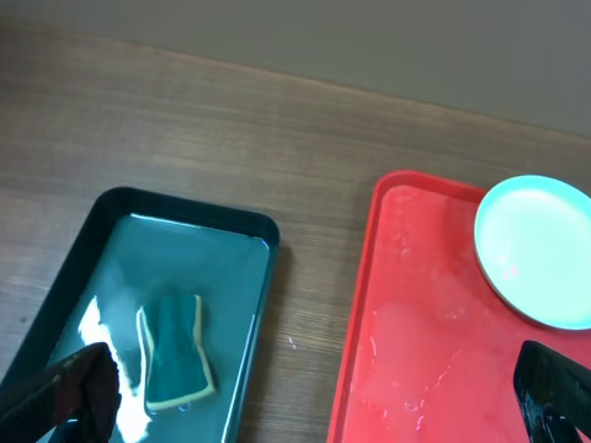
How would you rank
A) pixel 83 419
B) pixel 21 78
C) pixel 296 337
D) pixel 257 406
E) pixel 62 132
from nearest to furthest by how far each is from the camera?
pixel 83 419, pixel 257 406, pixel 296 337, pixel 62 132, pixel 21 78

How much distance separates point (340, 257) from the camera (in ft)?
1.433

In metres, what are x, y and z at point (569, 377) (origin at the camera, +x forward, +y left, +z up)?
(0.072, -0.052, -0.029)

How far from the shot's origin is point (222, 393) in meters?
0.357

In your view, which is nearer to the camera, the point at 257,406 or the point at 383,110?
the point at 257,406

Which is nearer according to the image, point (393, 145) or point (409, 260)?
point (409, 260)

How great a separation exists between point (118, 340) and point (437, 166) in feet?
1.368

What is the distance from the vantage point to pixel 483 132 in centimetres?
55.3

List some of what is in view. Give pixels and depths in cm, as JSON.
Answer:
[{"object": "black tray", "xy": [133, 246], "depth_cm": 42.0}]

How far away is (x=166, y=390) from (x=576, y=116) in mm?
620

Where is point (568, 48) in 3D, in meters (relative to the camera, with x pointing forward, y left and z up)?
(0.467, -0.334, 0.212)

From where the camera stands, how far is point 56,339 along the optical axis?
1.201ft

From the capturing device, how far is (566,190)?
47.6 cm

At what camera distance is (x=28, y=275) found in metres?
0.399

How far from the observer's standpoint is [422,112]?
56.2 centimetres

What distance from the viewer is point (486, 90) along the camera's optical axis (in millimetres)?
537

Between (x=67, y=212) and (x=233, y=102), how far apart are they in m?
0.242

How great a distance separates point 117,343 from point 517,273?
42.2 centimetres
